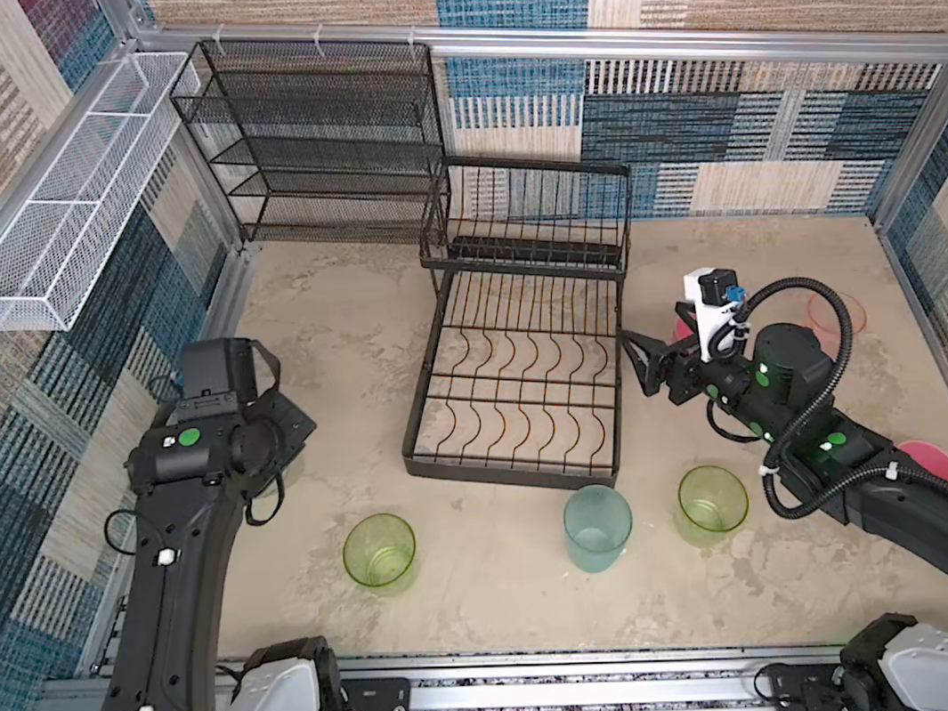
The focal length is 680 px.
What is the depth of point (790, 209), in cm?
127.1
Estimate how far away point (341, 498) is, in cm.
91.6
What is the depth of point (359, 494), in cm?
91.7
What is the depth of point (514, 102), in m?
1.087
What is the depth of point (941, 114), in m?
1.083
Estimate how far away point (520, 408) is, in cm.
96.9
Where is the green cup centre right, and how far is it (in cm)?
(713, 500), 89.7 cm
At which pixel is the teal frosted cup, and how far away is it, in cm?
(599, 524), 86.2 cm
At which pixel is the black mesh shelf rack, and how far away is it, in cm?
(312, 140), 112.8 cm
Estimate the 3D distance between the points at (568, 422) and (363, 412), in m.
0.303
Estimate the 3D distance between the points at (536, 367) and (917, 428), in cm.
56.1
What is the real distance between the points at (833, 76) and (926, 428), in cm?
55.0
